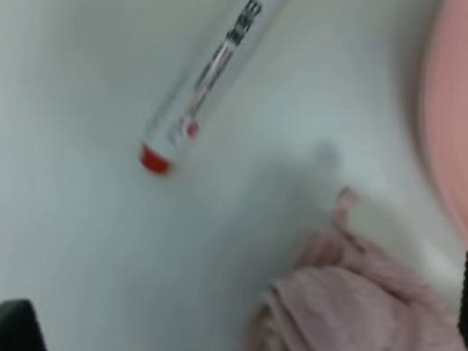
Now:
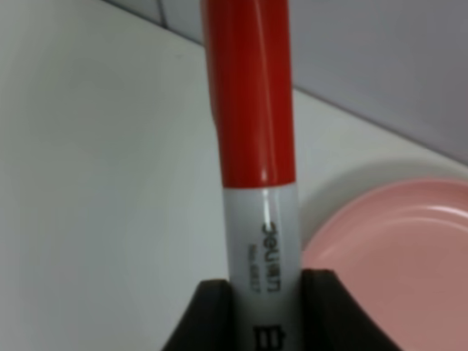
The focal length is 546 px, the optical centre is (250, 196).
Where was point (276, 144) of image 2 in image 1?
moved
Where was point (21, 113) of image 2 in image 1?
out of view
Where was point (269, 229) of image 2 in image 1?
moved
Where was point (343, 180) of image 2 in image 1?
out of view
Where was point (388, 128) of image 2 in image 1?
out of view
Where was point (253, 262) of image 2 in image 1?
moved
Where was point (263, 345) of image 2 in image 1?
moved
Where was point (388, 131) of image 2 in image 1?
out of view
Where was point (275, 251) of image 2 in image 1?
moved
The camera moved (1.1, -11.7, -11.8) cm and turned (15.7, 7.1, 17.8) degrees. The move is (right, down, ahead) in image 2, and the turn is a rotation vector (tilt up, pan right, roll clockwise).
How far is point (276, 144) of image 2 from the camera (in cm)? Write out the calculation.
Match in image 1: it moved, so can't triangulate
Depth ≈ 10.5 cm
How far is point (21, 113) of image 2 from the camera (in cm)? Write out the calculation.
Match in image 1: out of view, so can't triangulate
Depth ≈ 39.4 cm
